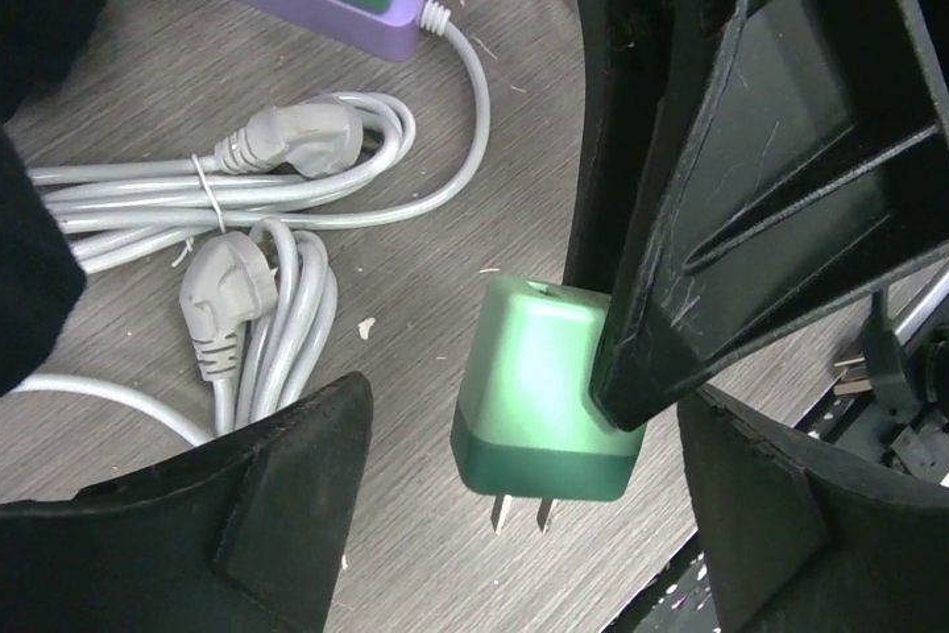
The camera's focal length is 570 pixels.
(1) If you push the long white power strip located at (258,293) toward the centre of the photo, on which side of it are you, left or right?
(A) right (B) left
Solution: B
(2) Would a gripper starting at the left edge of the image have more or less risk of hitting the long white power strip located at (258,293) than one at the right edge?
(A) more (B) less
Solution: A
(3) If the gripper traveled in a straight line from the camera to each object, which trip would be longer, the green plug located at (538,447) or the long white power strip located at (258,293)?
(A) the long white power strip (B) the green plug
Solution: A
